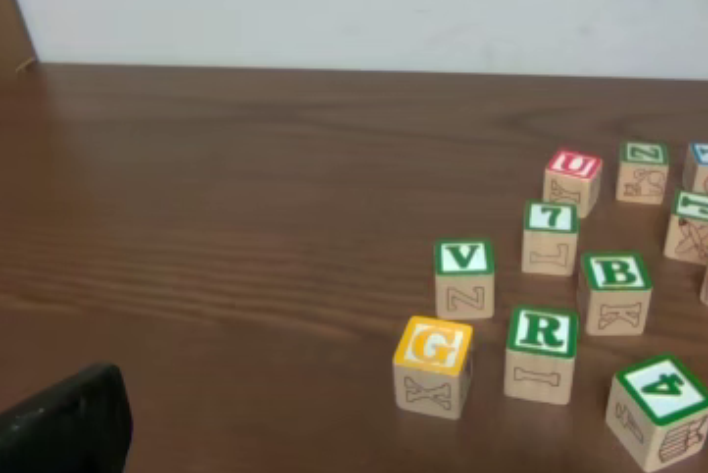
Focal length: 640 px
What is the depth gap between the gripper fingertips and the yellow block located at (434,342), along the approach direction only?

152 millimetres.

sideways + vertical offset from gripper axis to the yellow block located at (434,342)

3 millimetres right, 120 millimetres down.

